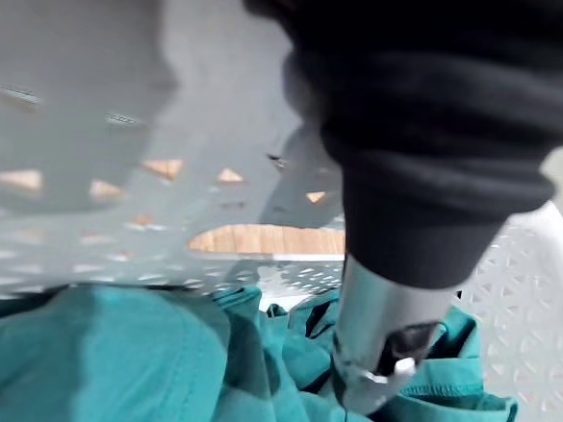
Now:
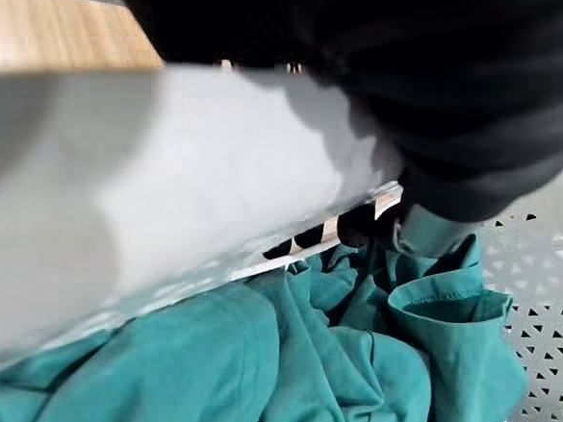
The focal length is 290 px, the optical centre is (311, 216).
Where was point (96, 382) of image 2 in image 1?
out of view
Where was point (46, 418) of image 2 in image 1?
out of view
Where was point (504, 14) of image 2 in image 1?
on the gripper
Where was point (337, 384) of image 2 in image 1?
out of view
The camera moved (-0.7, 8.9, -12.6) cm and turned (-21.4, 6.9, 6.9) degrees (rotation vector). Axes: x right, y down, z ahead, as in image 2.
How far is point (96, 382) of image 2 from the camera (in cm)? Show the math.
Match in image 1: out of view, so can't triangulate
Depth by eye ≈ 9.2 cm
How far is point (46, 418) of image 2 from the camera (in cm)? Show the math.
Match in image 1: out of view, so can't triangulate
Depth by eye ≈ 8.7 cm
